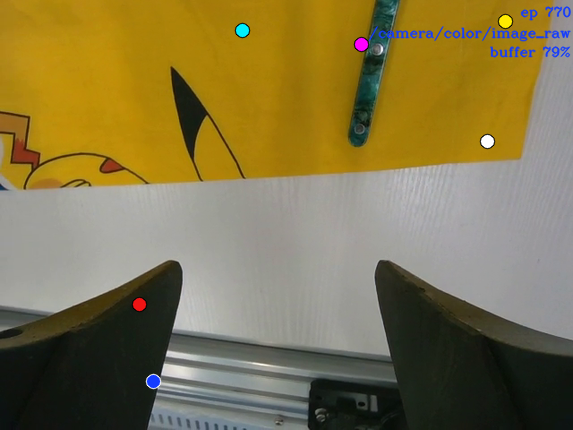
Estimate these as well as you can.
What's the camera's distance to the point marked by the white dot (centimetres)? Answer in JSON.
{"answer_cm": 21.6}
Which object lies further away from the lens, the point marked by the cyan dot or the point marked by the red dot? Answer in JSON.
{"answer": "point marked by the cyan dot"}
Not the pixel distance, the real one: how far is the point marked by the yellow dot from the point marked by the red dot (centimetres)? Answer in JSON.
{"answer_cm": 22.4}
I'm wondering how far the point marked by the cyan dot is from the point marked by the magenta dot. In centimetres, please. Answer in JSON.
{"answer_cm": 7.2}
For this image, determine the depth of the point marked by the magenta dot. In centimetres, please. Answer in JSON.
{"answer_cm": 20.3}
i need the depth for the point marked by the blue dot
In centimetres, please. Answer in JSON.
{"answer_cm": 11.7}
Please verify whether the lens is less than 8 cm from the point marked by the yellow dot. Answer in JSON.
{"answer": false}
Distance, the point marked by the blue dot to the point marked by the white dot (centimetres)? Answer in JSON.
{"answer_cm": 22.2}
